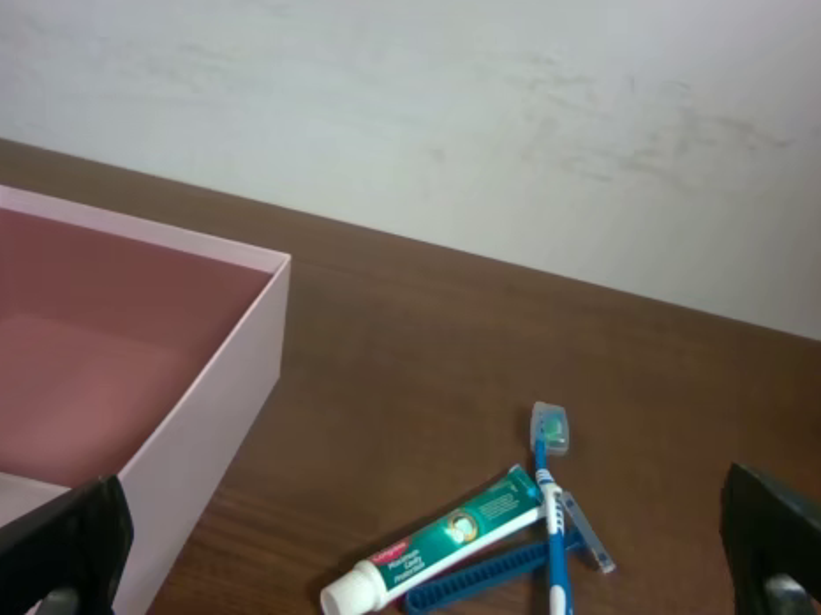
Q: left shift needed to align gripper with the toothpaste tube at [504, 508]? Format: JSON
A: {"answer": false}
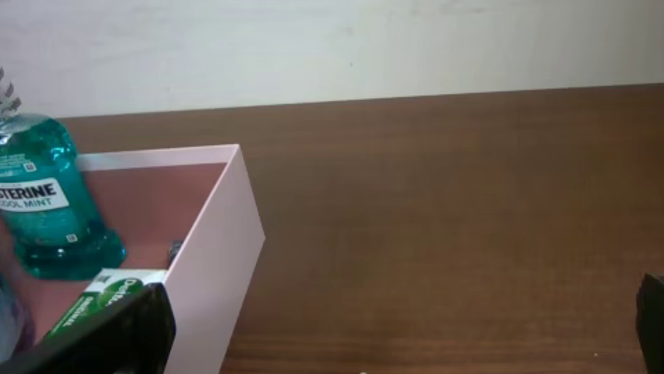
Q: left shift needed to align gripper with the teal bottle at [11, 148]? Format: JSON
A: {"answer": true}
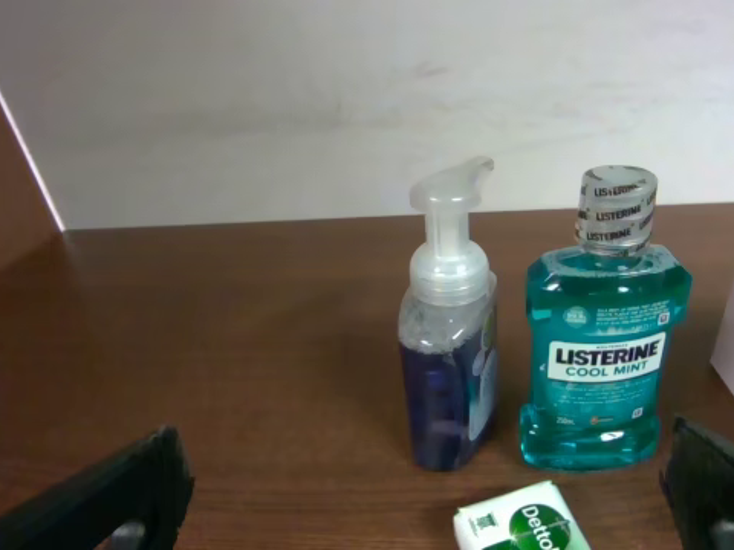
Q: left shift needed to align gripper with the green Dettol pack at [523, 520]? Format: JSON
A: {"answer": false}
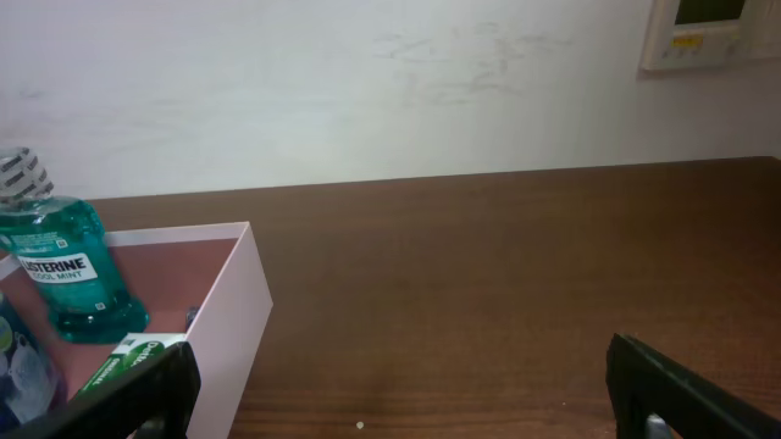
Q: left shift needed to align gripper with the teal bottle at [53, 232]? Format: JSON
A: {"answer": true}
